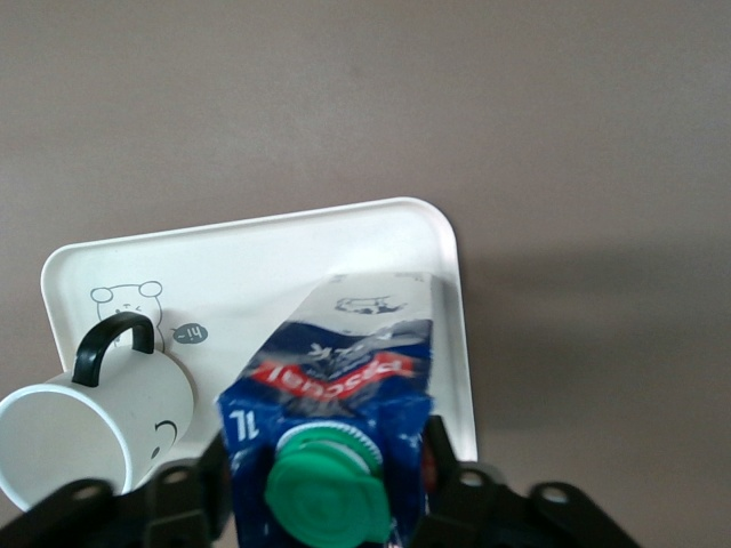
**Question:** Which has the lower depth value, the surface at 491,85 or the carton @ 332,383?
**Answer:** the carton @ 332,383

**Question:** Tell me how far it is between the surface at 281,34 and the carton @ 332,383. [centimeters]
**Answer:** around 23.9 centimeters

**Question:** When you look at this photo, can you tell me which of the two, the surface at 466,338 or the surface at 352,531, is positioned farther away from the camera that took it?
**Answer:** the surface at 466,338

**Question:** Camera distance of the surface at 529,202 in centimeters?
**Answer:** around 28.3 centimeters

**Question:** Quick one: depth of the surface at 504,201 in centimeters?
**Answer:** around 28.4 centimeters

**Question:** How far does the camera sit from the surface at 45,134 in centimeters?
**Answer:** around 30.9 centimeters

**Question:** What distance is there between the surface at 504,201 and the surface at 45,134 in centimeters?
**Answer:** around 32.1 centimeters

